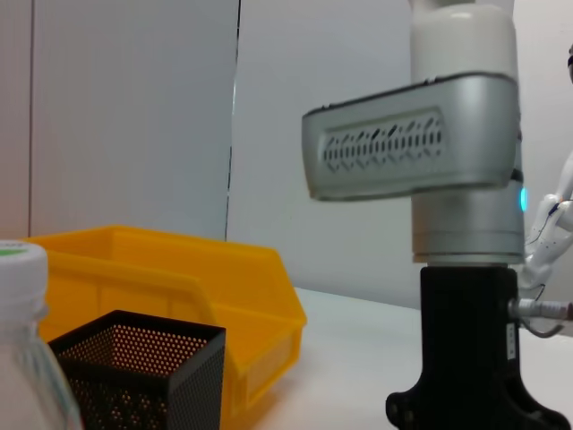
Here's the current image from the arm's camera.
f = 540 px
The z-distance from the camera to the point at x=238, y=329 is 50.8 cm.
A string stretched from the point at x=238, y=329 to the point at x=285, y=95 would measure 46.0 cm.
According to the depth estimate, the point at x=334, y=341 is 63.0 cm from the camera.
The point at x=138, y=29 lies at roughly 64.0 cm from the camera.
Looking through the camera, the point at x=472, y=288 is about 27.3 cm away.
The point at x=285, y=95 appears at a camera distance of 85.7 cm.
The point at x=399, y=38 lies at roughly 79.5 cm from the camera.
